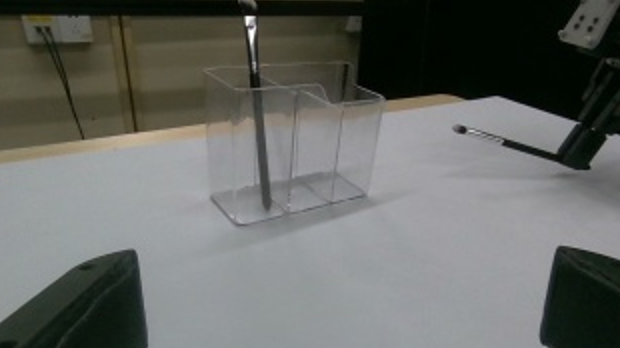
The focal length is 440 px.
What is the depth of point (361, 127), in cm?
33.3
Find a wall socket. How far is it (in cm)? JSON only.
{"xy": [69, 27], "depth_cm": 122.4}
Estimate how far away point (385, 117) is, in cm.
57.5
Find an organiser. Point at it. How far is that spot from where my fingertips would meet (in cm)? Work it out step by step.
Where the fingertips would meet: pixel (337, 266), depth ≈ 11.4 cm
Organiser: pixel (317, 113), depth ≈ 30.3 cm
Ahead = object depth - fingertip depth = 30.3 - 11.4 = 18.9 cm
Right of the fingertips ≈ 0.2 cm
Down from the fingertips ≈ -9.5 cm
Distance = sqrt(ahead^2 + right^2 + down^2) = sqrt(18.9^2 + 0.2^2 + (-9.5)^2) = 21.2 cm
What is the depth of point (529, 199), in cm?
39.8
